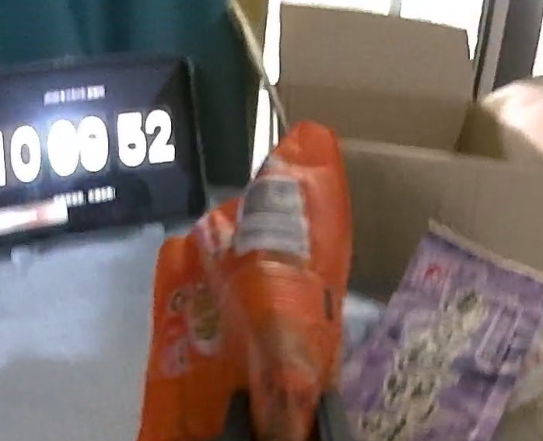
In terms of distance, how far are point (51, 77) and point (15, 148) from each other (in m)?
0.08

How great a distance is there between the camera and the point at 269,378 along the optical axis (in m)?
0.10

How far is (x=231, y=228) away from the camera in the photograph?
0.14 m

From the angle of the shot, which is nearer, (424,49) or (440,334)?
(440,334)

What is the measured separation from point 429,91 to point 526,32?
0.18 metres

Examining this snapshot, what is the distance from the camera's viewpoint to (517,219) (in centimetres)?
38.7

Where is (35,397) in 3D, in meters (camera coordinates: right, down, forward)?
(-0.163, 0.115, 0.281)

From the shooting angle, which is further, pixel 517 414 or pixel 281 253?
pixel 517 414

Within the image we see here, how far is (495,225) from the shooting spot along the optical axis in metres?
0.39

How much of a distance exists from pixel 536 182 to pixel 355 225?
17.6 cm

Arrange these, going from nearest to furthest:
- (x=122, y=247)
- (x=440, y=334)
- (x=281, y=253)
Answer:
(x=281, y=253)
(x=440, y=334)
(x=122, y=247)

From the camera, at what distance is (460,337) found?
26.1 cm

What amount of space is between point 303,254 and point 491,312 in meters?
0.21

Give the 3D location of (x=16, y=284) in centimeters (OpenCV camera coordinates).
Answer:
(-22.8, 5.0, 38.2)

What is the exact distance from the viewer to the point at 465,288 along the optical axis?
30.0 cm

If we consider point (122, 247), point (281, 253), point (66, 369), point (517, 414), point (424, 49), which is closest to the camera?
point (281, 253)

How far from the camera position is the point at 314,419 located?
9.7 centimetres

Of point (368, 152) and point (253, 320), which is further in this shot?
point (368, 152)

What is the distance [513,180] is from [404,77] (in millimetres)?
261

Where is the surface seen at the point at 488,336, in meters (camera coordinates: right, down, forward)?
(0.130, 0.066, 0.259)

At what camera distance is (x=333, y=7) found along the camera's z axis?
1.921 ft

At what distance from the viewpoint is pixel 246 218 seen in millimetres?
135

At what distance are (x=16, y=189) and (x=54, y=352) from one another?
17.7 cm
